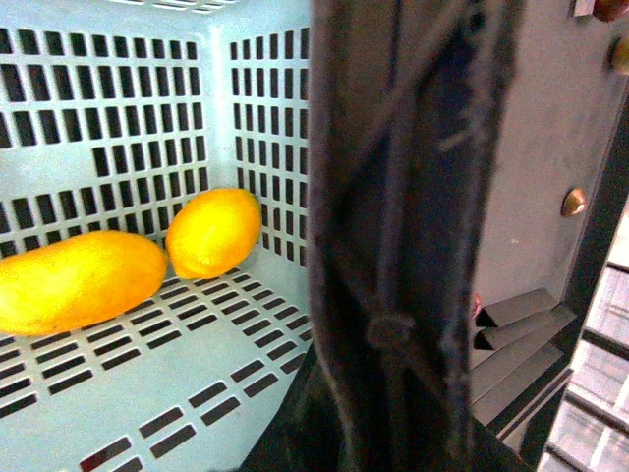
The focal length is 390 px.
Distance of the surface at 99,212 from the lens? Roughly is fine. I'd say 28 cm.
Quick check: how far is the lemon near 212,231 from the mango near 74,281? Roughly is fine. I get 9 cm.
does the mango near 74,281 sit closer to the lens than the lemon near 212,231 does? Yes
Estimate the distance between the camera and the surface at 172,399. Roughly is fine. The surface at 172,399 sits about 22 cm away.
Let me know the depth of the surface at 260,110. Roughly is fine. It's roughly 29 cm from the lens.
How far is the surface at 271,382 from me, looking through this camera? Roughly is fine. Its depth is about 24 cm.
